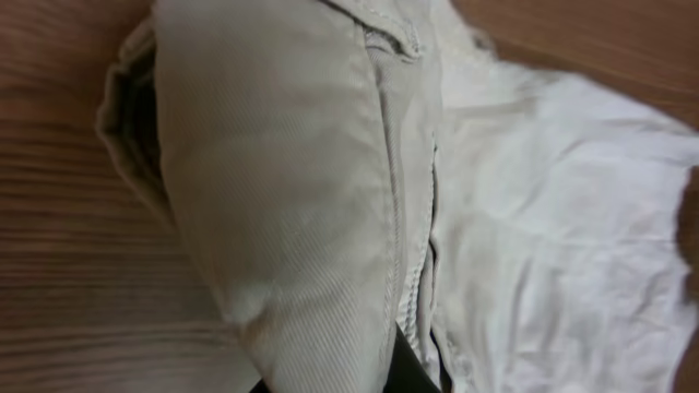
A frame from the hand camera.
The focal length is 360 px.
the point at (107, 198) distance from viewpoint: 18 centimetres
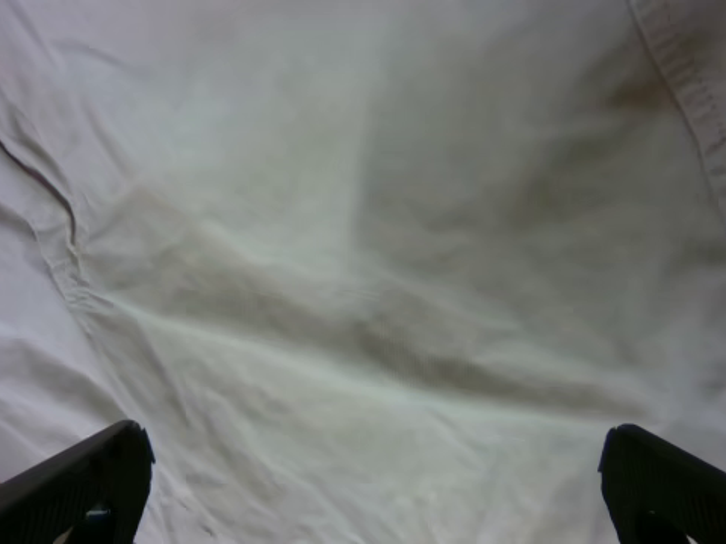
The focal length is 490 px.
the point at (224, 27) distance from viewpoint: 17 centimetres
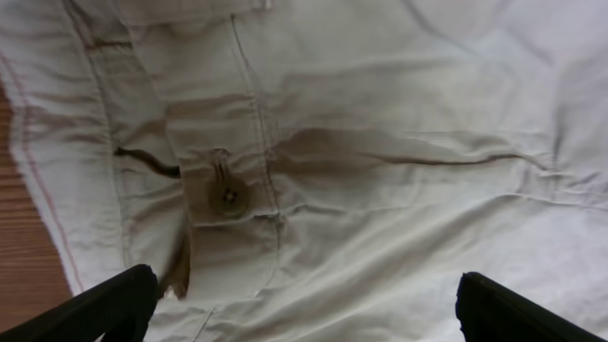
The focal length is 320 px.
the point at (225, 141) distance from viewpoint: 15 centimetres
